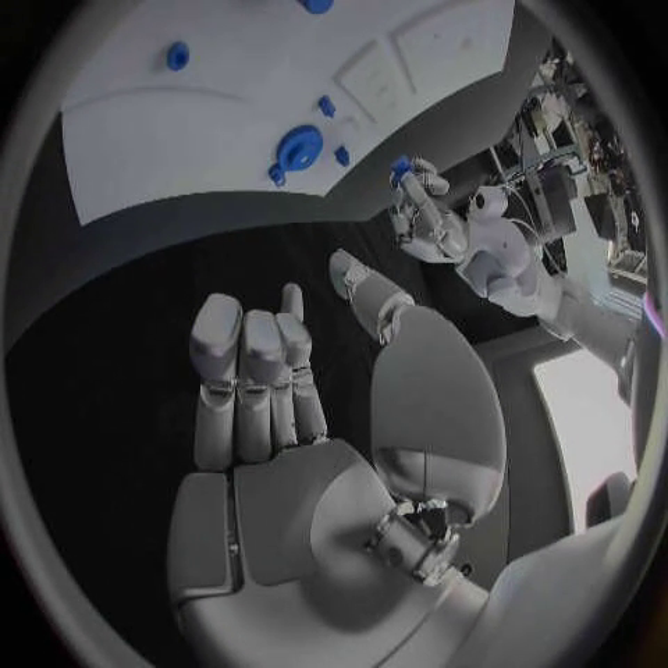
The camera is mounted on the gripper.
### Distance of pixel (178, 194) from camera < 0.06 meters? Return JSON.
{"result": false}

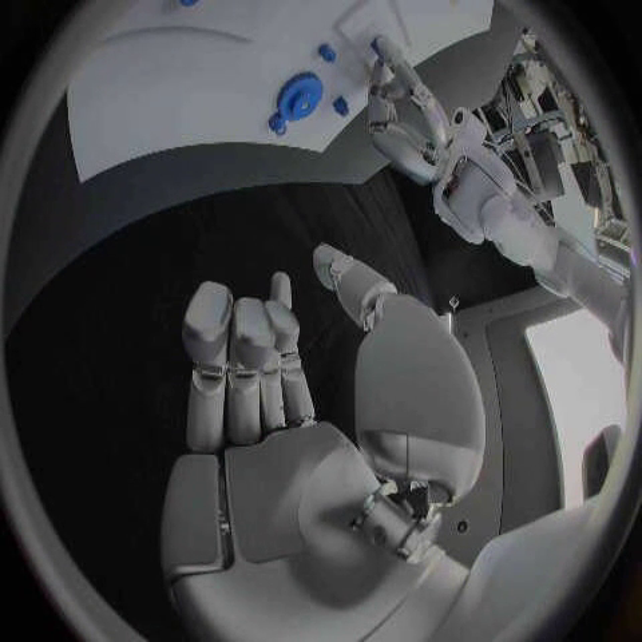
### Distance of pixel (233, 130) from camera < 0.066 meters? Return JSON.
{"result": false}

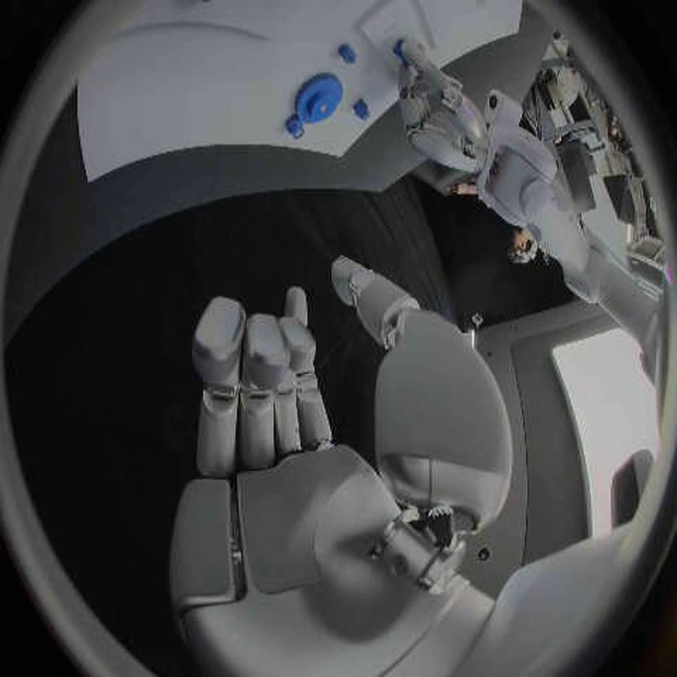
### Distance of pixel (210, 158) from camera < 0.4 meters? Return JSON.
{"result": true}

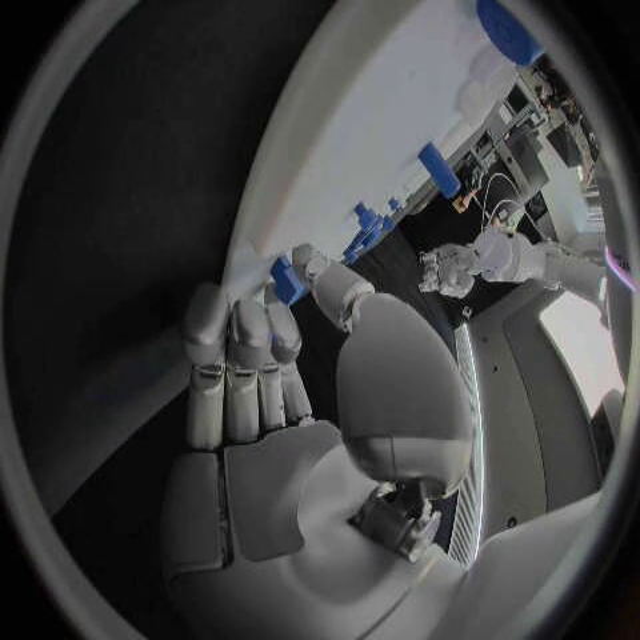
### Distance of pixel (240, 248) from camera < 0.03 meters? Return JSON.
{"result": false}

